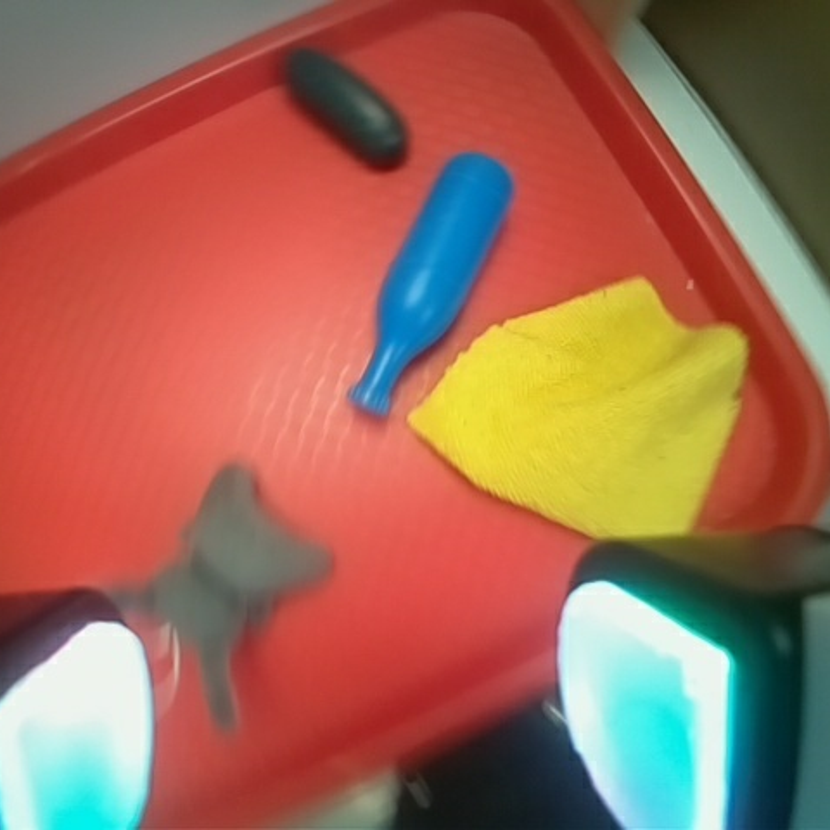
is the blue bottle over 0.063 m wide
no
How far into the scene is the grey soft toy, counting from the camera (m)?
0.214 m
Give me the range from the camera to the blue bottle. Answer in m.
0.228 m
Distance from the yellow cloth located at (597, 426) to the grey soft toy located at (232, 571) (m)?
0.145 m
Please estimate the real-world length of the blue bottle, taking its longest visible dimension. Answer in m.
0.118 m
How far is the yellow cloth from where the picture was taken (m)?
0.207 m
